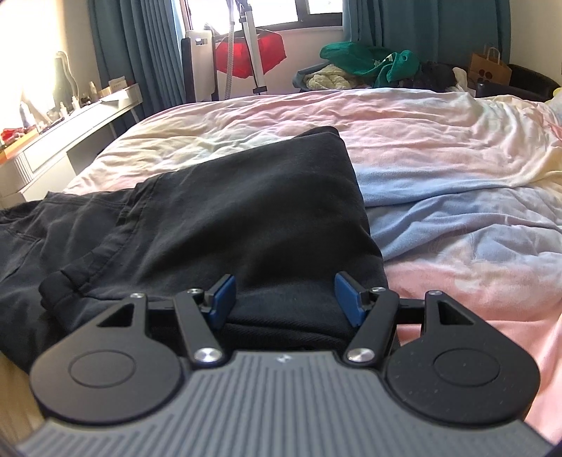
* **Distance (the red cloth near 271,51, the white desk near 70,133):** 44.7 inches
* **the point at 449,230 ↔ the point at 410,214 distance:** 1.7 inches
* **the white desk near 70,133 depth value:** 37.9 inches
* **nearer item, the point at 448,38 vs the point at 89,93:** the point at 448,38
* **depth of the red cloth near 271,51:** 44.1 inches
* **lens-to-point at 449,230 distance:** 8.5 inches
* **the point at 323,102 depth estimate:** 20.2 inches
